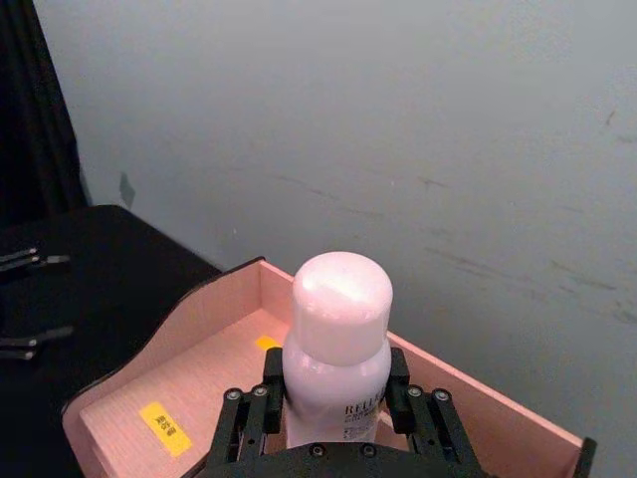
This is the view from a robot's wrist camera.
[request] What's the z-distance of the point at <166, 231> from the camera? Tell me briefly.
[reply] The depth is 70.8 cm.
[request] Looking at this photo, is the point at <579, 366> or the point at <280, 386> farther from where the picture was taken? Tell me briefly.
[reply] Farther: the point at <579, 366>
[request] I'm trying to figure out if the point at <382, 17> or the point at <309, 230> is closer to the camera. Which? Tell me briefly.
[reply] The point at <382, 17>.
[request] how far the point at <215, 388> from the point at <382, 17>
Tell me briefly.
[reply] Just about 31.5 cm.
[request] The point at <525, 227> is less than 70 cm from camera, true? (yes/no)
[reply] yes
